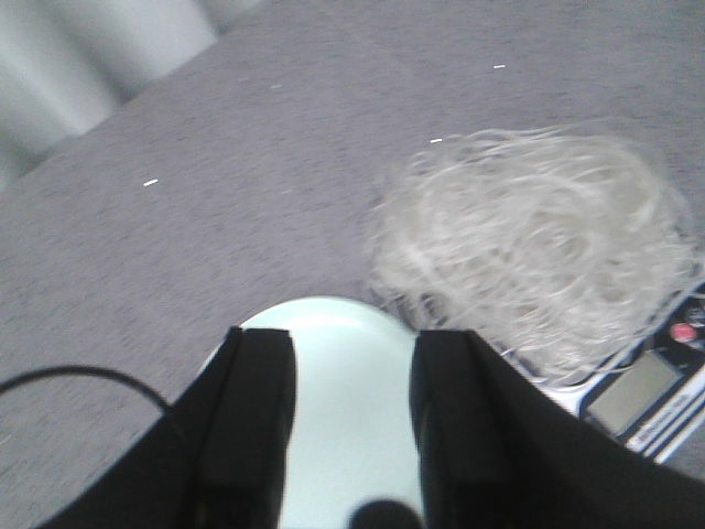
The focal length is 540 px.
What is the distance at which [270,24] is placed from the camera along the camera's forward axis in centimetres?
57.2

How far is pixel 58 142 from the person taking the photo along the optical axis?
0.557m

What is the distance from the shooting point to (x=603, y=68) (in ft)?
1.521

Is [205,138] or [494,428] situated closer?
[494,428]

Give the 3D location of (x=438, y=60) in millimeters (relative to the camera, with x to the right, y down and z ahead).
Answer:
(80, -167, 504)

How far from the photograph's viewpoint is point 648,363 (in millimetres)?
333

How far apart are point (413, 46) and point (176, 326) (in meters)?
0.333

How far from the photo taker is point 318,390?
382mm

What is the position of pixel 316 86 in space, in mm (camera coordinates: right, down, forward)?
(-35, -148, 520)

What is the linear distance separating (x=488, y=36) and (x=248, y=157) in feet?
0.817

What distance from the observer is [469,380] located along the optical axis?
0.095m

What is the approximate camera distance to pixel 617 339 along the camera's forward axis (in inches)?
13.09

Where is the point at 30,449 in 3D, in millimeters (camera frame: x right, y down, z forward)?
(-243, 157, 409)

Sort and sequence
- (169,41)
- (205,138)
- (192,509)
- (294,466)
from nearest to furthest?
(192,509) → (294,466) → (205,138) → (169,41)

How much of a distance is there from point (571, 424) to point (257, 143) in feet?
1.499

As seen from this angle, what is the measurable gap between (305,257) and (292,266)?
1.3 centimetres

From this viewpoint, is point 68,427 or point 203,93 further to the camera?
point 203,93

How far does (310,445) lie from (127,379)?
0.158 m

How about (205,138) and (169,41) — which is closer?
(205,138)

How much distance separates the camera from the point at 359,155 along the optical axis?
0.473 meters

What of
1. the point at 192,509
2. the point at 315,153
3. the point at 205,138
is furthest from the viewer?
the point at 205,138

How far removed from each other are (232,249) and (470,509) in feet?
1.310

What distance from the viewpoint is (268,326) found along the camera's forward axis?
39.7 cm
